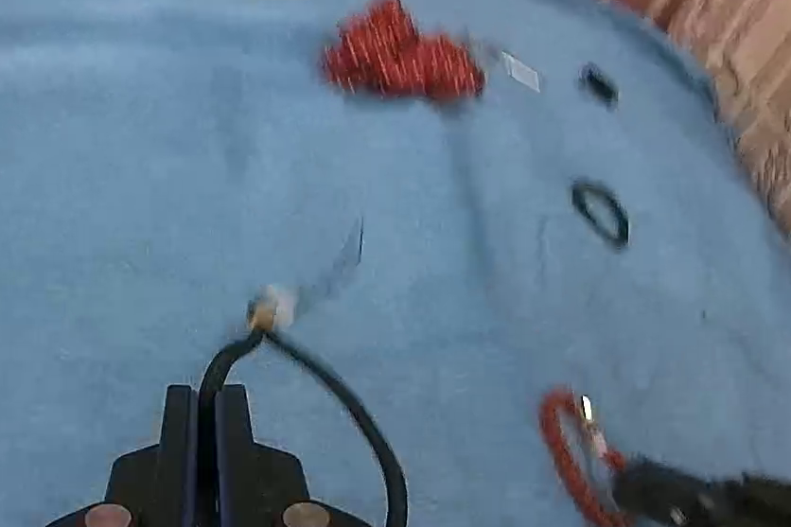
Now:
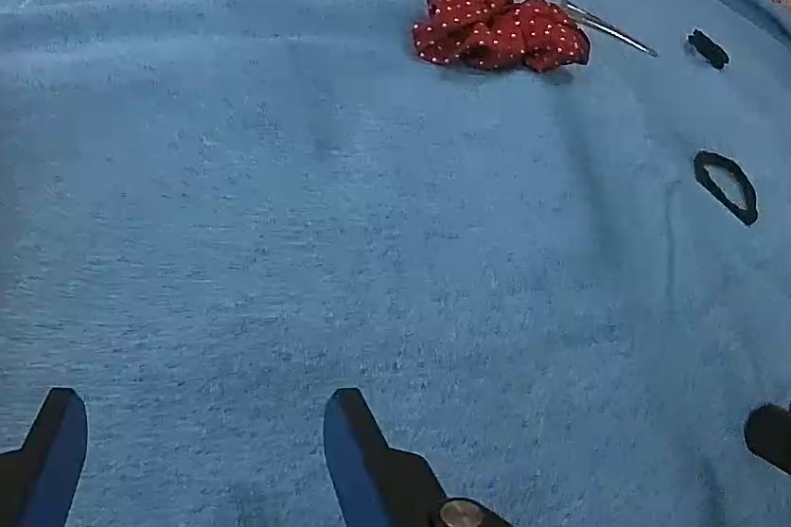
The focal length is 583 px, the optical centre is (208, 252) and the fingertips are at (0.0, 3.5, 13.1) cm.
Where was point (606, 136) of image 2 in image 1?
[492, 163]
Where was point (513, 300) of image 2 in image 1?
[394, 311]
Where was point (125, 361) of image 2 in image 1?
[59, 354]
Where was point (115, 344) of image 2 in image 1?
[50, 338]
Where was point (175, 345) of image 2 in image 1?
[101, 340]
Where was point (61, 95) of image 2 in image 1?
out of view
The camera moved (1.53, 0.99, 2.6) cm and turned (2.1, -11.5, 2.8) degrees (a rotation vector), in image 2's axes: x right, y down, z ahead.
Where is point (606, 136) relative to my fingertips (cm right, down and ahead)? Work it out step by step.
Match in image 1: (492, 163)
Lens distortion: too large to triangulate
Estimated depth ~ 24.7 cm
Right of the camera ~ 20.7 cm
Down from the camera ~ -6.0 cm
Offset = (right, down, depth) - fingertips = (20.7, -6.0, 24.7) - (0.0, 3.5, 13.1) = (20.7, -9.5, 11.6) cm
Between the fingers? no
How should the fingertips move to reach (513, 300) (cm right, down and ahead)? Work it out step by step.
Match in image 1: (394, 311)
Lens distortion: too large to triangulate
Estimated depth ~ 18.9 cm
Right of the camera ~ 11.0 cm
Down from the camera ~ 1.7 cm
Offset = (right, down, depth) - fingertips = (11.0, 1.7, 18.9) - (0.0, 3.5, 13.1) = (11.0, -1.8, 5.8) cm
Between the fingers? no
